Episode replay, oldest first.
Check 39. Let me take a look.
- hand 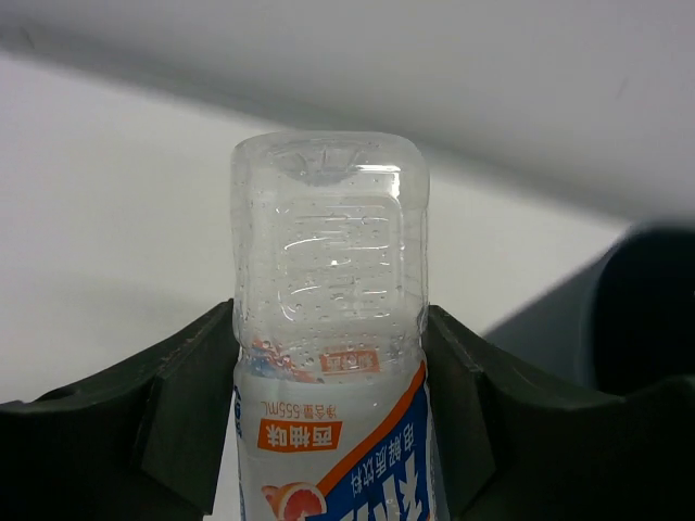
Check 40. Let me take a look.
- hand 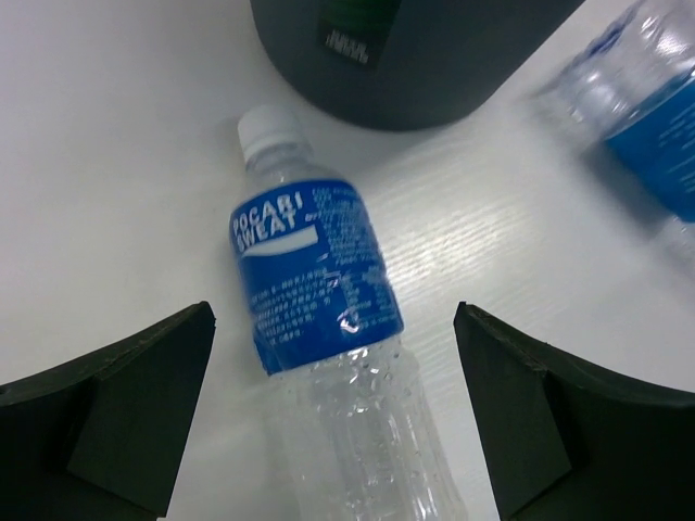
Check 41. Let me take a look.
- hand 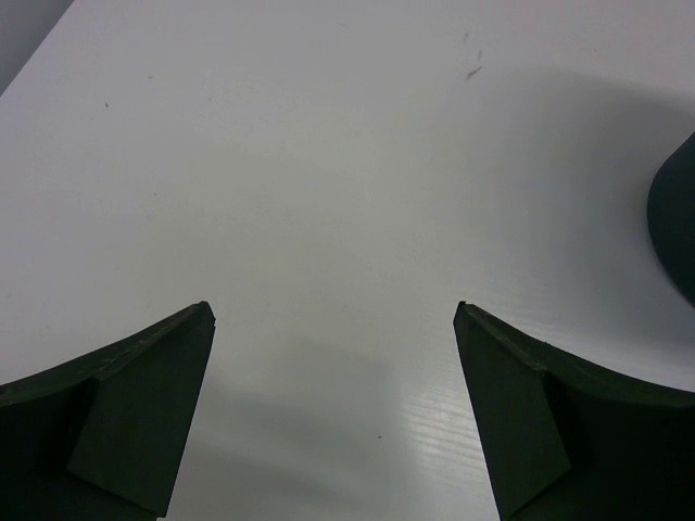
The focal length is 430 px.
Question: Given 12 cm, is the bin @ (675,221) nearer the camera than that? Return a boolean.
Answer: False

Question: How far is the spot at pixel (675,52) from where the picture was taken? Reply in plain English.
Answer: 33.7 cm from the camera.

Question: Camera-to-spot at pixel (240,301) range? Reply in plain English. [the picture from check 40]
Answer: The spot at pixel (240,301) sits about 20.6 cm away.

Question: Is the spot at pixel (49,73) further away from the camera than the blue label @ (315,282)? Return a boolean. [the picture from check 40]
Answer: True

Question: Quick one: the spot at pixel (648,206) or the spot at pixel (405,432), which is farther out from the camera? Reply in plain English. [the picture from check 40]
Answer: Farther: the spot at pixel (648,206)

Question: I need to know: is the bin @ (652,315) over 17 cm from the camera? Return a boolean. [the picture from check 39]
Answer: True

